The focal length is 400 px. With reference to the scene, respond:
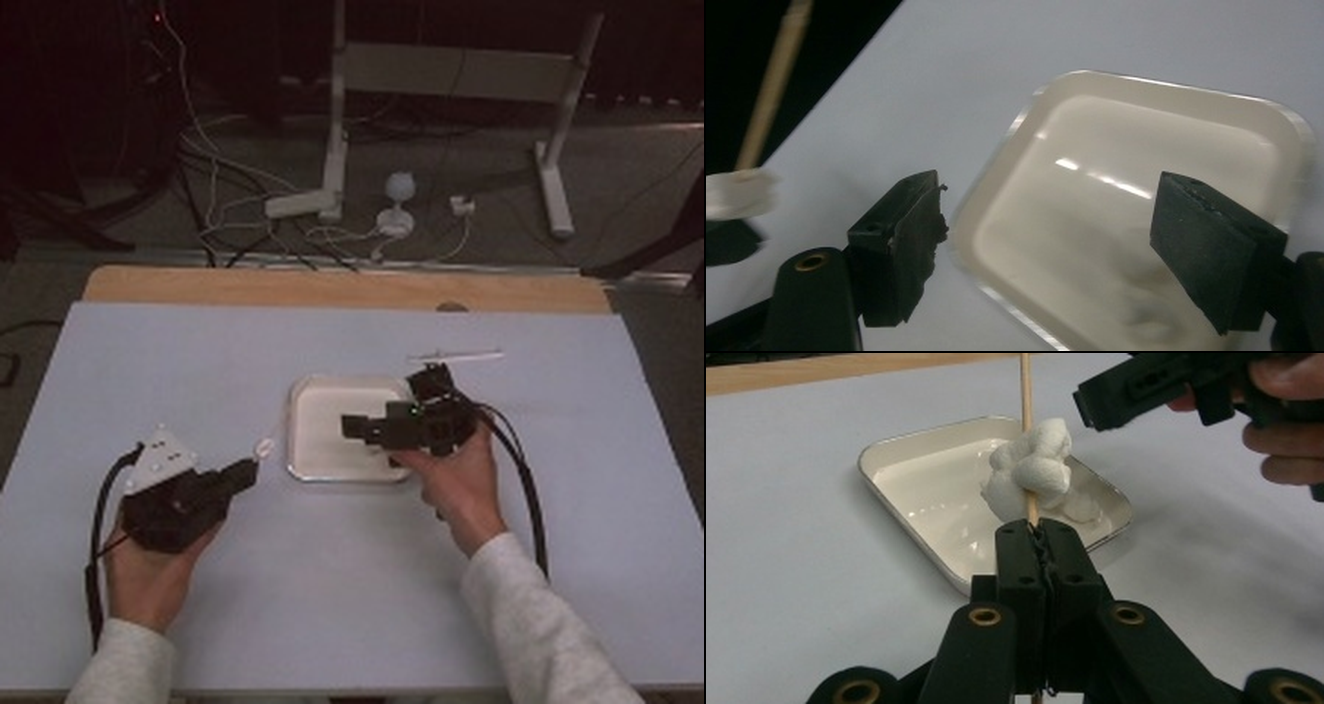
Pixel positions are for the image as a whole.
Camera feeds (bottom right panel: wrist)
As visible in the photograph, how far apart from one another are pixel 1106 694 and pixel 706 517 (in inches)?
9.64

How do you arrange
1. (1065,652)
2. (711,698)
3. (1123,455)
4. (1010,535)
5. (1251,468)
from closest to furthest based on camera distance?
(1065,652), (1010,535), (711,698), (1123,455), (1251,468)

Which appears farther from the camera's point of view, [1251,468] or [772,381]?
[1251,468]

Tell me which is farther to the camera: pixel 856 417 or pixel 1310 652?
pixel 856 417

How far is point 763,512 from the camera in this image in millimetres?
229

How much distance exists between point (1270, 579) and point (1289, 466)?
0.321 ft

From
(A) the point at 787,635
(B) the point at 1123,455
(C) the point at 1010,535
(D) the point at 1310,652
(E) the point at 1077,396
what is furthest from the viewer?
(B) the point at 1123,455

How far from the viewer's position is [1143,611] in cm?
7.5

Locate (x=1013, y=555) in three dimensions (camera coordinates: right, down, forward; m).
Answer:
(0.000, 0.006, 0.091)

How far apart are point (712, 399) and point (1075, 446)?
0.303 metres

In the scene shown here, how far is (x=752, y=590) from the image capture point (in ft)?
0.625

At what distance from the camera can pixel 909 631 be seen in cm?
19.4

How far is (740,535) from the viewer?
0.212 m

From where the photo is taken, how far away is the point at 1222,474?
38.8cm

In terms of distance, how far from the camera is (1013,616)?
0.072m

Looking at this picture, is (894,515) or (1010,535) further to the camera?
(894,515)

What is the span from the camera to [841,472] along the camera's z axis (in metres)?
0.270

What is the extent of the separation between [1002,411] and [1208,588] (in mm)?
239

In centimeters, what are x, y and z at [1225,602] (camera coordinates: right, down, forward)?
(13.5, 4.8, 25.9)

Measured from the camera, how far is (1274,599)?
0.893 feet

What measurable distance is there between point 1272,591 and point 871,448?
0.956 ft

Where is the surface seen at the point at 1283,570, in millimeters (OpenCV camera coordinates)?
(197, 31, 298)

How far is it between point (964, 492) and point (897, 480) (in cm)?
4.7
